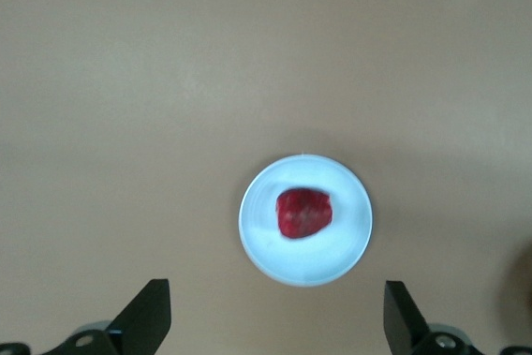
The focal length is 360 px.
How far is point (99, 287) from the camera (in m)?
0.582
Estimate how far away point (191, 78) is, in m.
0.541
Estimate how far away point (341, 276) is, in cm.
58.1
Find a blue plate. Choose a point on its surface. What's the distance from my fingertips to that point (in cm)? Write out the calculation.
Where the fingertips would meet: pixel (277, 302), depth ≈ 16.4 cm
Blue plate: pixel (314, 259), depth ≈ 56.7 cm
Forward = object depth - fingertip depth = 56.7 - 16.4 = 40.3 cm
Right of the fingertips ≈ 3.3 cm
Down from the fingertips ≈ 8.6 cm
Distance = √(forward² + right² + down²) = √(40.3² + 3.3² + 8.6²) = 41.3 cm
